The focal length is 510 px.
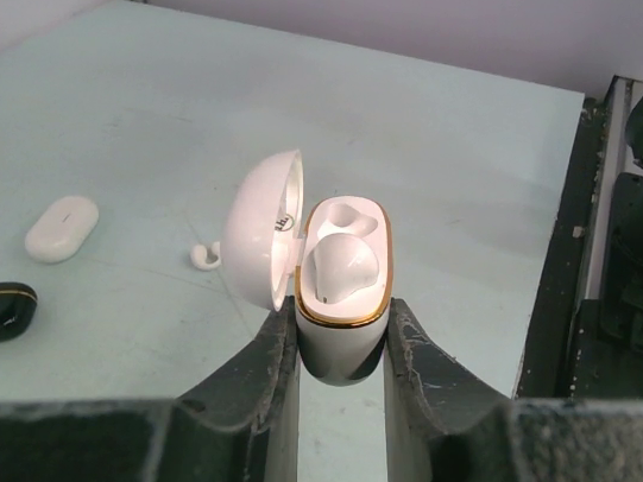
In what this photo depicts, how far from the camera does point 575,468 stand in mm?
31

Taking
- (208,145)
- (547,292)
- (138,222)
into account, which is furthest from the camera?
(208,145)

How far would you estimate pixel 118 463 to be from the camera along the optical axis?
3.4 cm

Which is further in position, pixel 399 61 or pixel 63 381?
pixel 399 61

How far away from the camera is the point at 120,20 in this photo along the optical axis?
0.752 metres

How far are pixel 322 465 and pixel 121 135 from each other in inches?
15.69

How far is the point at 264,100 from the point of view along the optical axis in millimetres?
582

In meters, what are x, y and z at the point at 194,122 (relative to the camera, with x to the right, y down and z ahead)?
(-0.133, -0.125, 0.552)

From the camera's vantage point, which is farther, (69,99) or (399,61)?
(399,61)

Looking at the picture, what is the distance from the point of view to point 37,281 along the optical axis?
0.398 meters

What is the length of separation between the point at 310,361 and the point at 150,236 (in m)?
0.339

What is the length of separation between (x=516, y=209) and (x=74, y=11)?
27.21 inches

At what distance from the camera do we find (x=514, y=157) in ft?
1.630

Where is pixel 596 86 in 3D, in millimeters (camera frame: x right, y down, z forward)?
(346, -195, 618)

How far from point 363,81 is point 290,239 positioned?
525mm

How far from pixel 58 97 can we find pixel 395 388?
24.08 inches

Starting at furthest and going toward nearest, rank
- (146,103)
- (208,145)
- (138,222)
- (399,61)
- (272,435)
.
(399,61) > (146,103) > (208,145) > (138,222) > (272,435)

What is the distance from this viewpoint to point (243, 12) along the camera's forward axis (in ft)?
2.547

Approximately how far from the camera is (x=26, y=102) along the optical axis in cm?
58.9

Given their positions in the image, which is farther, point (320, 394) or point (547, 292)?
point (547, 292)

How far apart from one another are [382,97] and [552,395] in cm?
37.8

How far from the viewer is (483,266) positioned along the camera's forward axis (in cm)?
39.5

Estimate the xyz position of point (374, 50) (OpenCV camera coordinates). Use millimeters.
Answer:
(71, -250, 668)
